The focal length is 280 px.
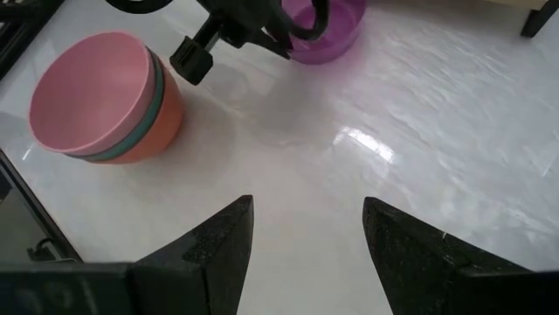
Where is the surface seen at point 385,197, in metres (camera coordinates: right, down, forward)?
(0.104, 0.039, 0.285)

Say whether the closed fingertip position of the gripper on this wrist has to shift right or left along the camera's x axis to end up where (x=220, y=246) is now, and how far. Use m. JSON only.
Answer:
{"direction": "left", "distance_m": 0.026}

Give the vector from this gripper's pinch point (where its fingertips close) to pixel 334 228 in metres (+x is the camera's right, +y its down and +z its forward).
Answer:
(0.042, 0.054, 0.183)

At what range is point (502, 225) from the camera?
24.9 centimetres

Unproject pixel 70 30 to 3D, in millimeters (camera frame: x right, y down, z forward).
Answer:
(-389, -234, 511)

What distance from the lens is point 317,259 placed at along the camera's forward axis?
0.950ft

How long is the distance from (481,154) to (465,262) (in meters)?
0.261

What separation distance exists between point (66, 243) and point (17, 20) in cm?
43.1

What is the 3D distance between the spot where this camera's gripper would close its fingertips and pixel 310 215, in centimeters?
19.9

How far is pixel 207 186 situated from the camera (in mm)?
349

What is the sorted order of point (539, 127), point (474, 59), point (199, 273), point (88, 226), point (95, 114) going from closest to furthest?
1. point (199, 273)
2. point (539, 127)
3. point (474, 59)
4. point (95, 114)
5. point (88, 226)

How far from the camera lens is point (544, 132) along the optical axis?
25.7cm

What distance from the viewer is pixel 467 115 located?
0.280 m

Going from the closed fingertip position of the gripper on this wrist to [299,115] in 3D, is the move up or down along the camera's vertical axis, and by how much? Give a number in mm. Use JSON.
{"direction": "up", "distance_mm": 69}

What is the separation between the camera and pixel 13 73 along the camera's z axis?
0.529 meters

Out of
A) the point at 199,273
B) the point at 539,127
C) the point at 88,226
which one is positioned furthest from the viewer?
the point at 88,226

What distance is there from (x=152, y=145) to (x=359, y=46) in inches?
10.50

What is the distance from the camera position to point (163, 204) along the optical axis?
36.1 centimetres

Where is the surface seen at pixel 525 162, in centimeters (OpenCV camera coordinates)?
(22.2, 0.3, 25.6)

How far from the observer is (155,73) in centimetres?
29.9

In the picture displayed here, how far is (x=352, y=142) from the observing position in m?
0.309

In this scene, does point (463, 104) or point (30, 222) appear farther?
point (30, 222)

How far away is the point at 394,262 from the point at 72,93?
0.391 metres

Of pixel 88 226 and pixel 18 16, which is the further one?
pixel 18 16

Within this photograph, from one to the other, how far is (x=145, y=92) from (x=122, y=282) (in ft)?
0.935

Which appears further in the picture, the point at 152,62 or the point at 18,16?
the point at 18,16

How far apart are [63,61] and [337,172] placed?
33.9 cm
